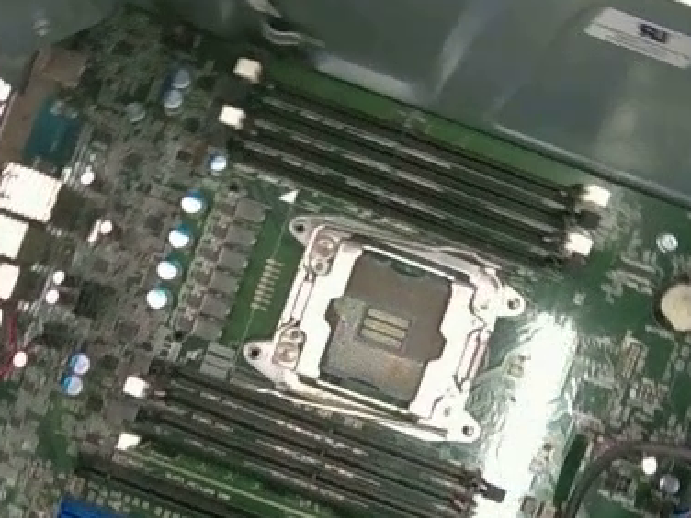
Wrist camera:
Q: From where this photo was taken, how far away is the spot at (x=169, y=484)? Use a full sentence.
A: The spot at (x=169, y=484) lies at roughly 292 millimeters from the camera.
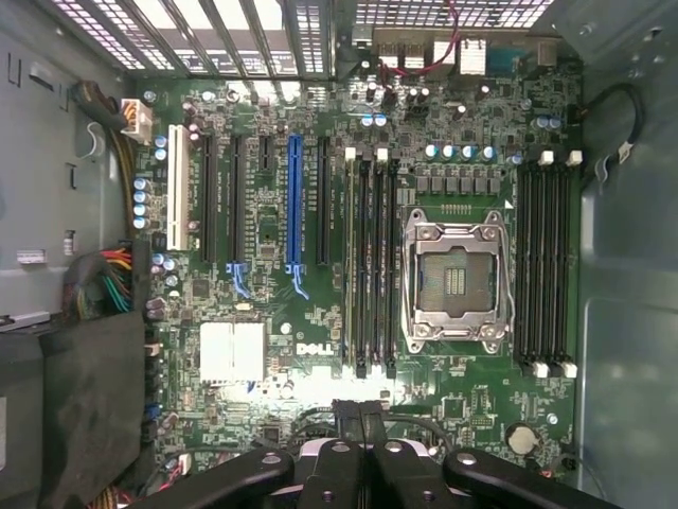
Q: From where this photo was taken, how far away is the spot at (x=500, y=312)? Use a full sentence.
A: The spot at (x=500, y=312) lies at roughly 299 millimeters from the camera.
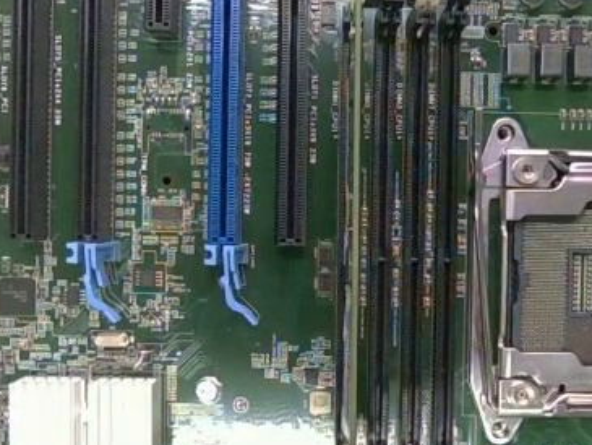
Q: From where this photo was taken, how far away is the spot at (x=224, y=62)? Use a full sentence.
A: The spot at (x=224, y=62) lies at roughly 201 millimeters from the camera.
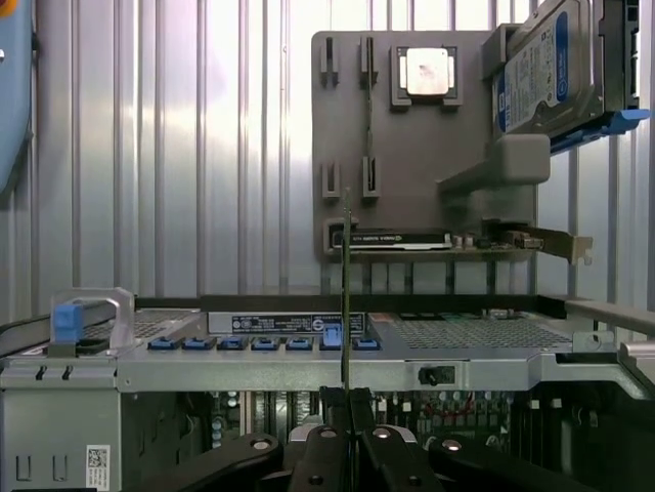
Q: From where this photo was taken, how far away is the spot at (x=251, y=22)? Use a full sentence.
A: The spot at (x=251, y=22) lies at roughly 382 millimeters from the camera.
